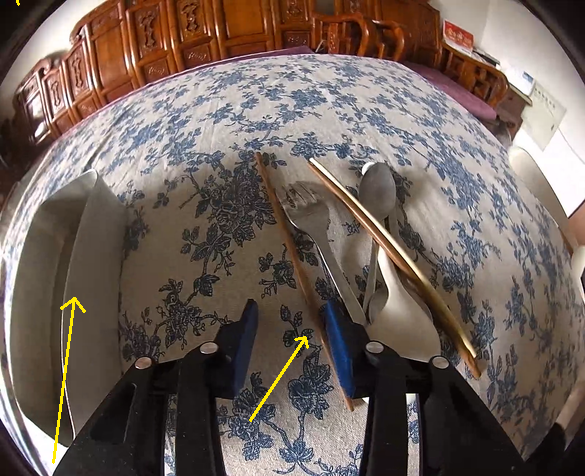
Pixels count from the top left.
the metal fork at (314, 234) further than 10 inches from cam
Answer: No.
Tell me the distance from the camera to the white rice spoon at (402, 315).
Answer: About 4.1 inches.
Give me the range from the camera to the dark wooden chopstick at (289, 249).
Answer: About 5.8 inches.
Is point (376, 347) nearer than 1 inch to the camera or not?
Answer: No.
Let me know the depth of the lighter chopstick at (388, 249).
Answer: About 5.4 inches.
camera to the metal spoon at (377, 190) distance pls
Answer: About 6.0 inches.
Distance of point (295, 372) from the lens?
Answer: About 4.4 inches.
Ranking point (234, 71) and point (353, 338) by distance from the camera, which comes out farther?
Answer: Point (234, 71).
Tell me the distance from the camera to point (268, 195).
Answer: About 6.7 inches.
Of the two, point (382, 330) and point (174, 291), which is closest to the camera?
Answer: Point (382, 330).
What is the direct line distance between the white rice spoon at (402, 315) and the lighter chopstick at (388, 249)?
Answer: About 1.9 inches.
